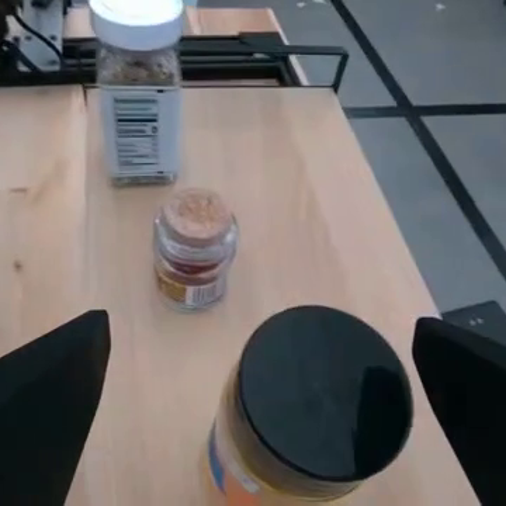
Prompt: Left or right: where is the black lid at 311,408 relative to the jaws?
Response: Right for the black lid at 311,408.

